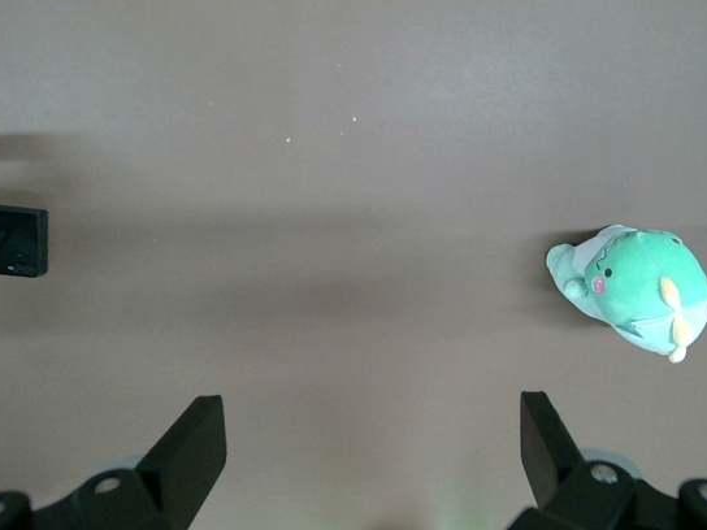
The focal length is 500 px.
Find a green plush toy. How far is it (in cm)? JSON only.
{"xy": [634, 279], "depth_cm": 43.8}
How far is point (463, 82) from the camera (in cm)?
57.7
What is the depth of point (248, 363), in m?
0.64
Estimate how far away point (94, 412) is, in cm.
64.7
